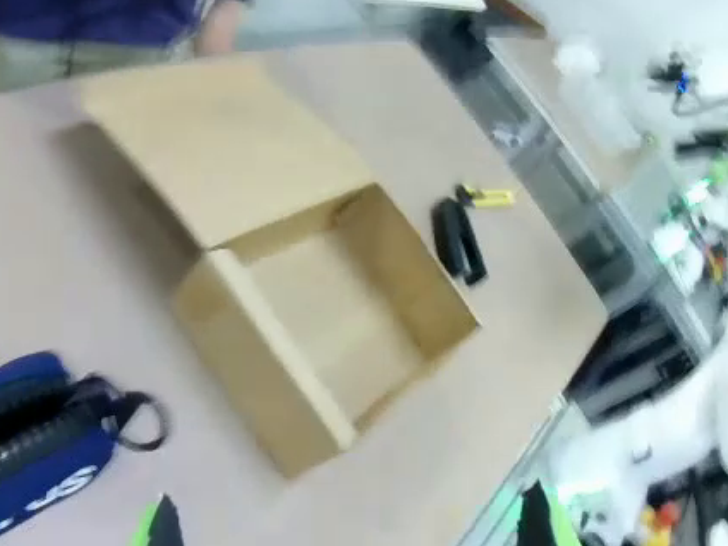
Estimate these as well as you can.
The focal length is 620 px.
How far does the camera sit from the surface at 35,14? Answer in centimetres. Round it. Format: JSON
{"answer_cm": 55}
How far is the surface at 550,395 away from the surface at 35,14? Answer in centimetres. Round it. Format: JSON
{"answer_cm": 77}
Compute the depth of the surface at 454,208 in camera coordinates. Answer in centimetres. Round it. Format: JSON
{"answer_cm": 81}
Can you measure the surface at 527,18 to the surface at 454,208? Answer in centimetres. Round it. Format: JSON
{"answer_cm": 251}
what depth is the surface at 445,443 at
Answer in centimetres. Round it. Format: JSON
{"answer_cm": 63}
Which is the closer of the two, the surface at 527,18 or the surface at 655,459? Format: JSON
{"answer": "surface at 655,459"}
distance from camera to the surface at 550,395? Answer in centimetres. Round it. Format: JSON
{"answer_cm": 78}
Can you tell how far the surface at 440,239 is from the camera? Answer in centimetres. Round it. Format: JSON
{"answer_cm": 80}
